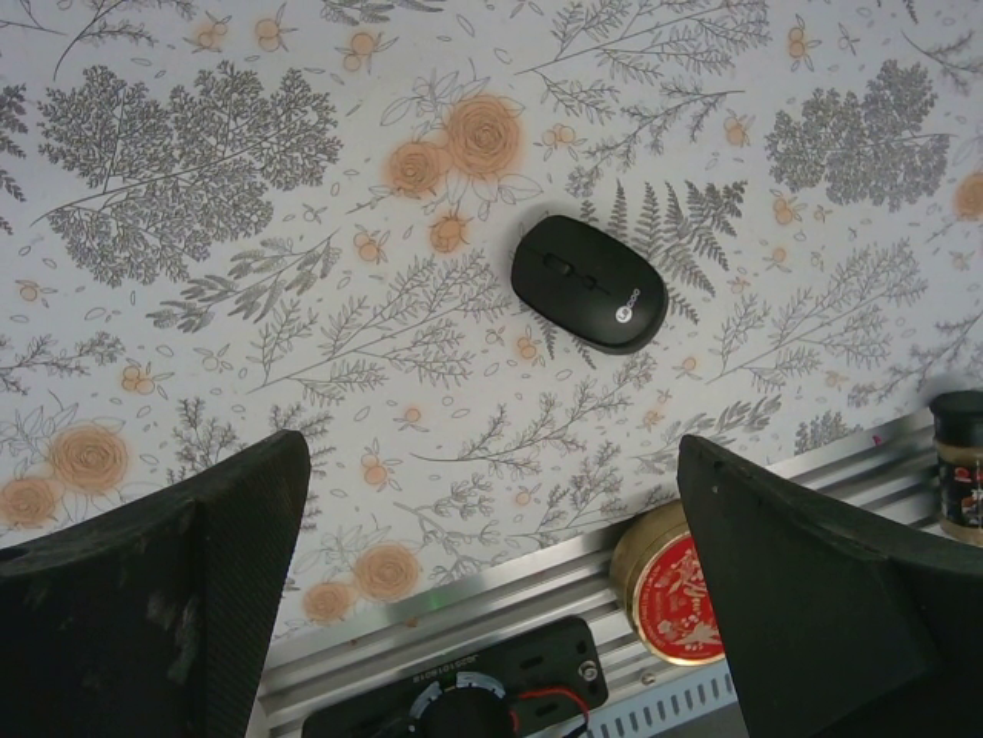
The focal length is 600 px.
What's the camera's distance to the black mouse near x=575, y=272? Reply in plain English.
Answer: Depth: 330 mm.
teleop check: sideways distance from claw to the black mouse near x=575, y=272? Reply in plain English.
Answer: 46 mm right to line up with the black mouse near x=575, y=272.
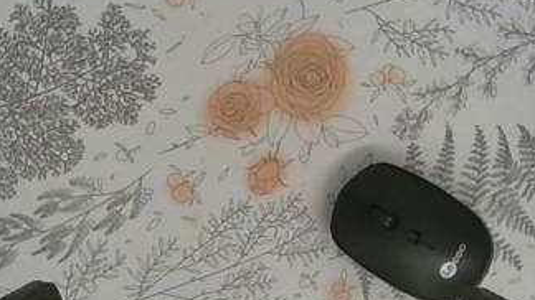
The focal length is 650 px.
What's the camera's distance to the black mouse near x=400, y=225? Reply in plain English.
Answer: Depth: 337 mm.
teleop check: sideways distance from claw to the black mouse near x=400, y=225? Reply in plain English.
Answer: 74 mm right to line up with the black mouse near x=400, y=225.
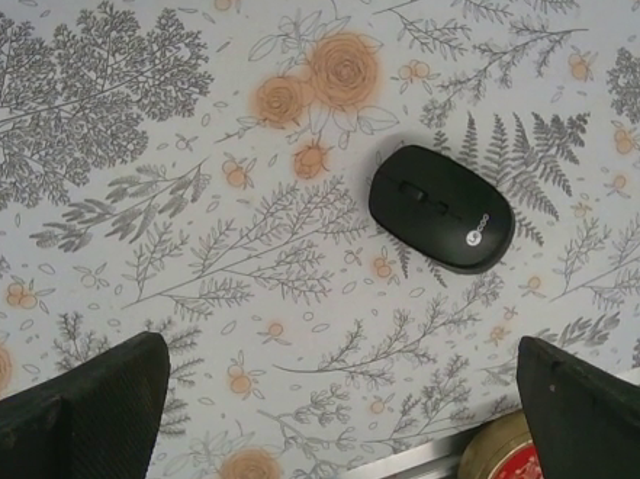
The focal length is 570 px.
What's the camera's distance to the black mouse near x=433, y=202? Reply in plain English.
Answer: Depth: 335 mm.
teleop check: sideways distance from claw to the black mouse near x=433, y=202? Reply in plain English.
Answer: 54 mm right to line up with the black mouse near x=433, y=202.
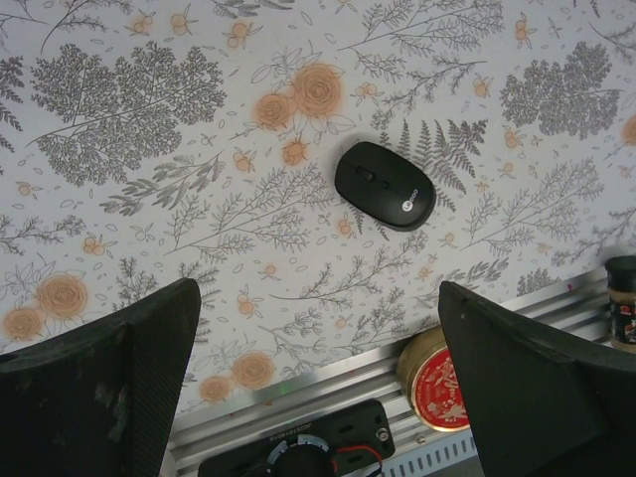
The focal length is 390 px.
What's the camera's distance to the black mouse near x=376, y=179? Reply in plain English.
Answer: Depth: 331 mm.
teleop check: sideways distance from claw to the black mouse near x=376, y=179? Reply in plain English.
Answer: 49 mm right to line up with the black mouse near x=376, y=179.
